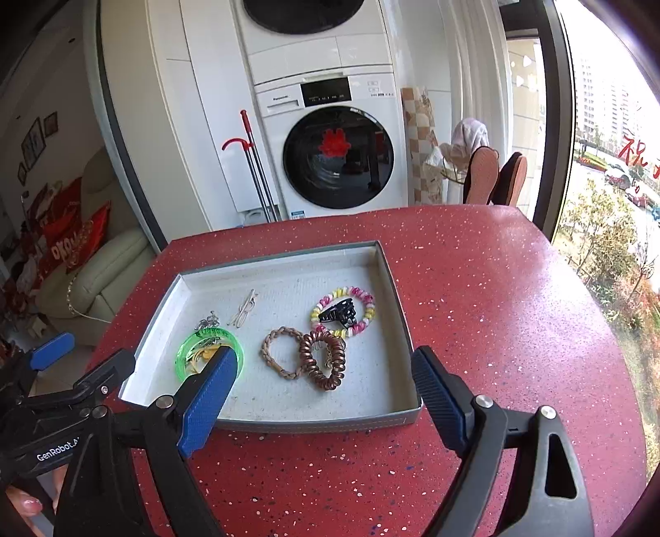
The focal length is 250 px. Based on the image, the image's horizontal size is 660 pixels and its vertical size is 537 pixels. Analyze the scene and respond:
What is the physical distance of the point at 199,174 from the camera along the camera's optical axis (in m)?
0.893

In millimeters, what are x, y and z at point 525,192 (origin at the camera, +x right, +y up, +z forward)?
(1246, 552, 1119)

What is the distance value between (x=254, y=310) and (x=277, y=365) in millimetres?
92

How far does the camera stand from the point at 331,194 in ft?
3.841

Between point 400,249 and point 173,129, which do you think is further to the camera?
point 173,129

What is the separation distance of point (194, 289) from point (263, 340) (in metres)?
0.173

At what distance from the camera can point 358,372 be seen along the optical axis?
0.216m

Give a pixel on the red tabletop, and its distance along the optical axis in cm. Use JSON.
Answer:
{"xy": [516, 289], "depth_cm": 24.7}

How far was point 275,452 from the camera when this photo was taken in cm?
17.4

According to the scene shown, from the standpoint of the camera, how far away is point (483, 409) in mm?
62

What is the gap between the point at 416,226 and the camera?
38.4 cm

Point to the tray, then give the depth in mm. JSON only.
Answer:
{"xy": [314, 421], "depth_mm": 158}

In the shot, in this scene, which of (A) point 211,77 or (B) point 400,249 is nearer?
(B) point 400,249

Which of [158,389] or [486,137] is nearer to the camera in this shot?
[158,389]

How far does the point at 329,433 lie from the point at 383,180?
1.130 meters

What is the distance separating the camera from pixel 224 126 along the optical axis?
957mm

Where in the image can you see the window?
(611,174)

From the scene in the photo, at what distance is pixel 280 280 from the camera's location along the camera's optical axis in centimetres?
33.2

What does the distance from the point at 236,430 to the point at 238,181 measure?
120.4 cm

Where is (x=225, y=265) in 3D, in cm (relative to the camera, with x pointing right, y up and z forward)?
(-13.5, 2.3, 33.4)
